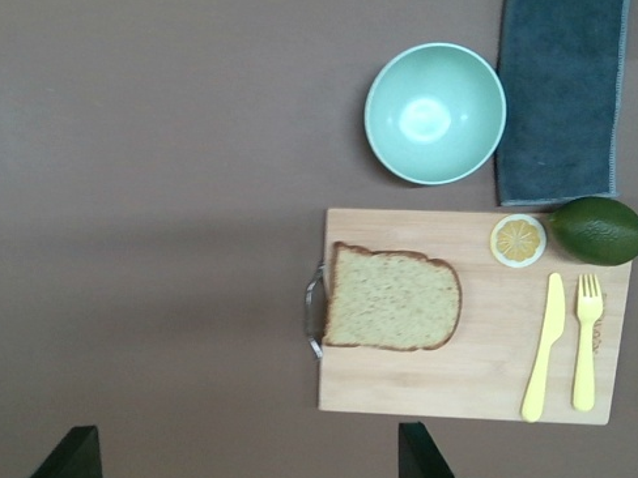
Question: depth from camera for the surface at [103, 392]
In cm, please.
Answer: About 59.3 centimeters from the camera.

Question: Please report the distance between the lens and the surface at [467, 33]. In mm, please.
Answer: Maybe 534 millimeters.

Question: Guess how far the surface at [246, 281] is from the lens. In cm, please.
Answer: I'd say 57.4 centimeters.

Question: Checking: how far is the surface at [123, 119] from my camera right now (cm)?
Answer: I'd estimate 54.5 centimeters.

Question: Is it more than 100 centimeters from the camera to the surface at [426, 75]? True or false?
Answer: false

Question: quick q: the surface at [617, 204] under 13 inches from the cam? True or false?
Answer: false

